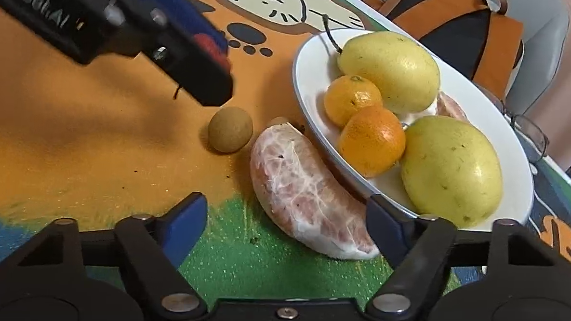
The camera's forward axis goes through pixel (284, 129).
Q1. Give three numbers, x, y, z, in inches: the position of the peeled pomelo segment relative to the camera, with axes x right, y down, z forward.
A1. [0.4, 1.6, 7.0]

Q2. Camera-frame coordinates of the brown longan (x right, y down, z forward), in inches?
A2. [-1.2, 0.4, 7.8]

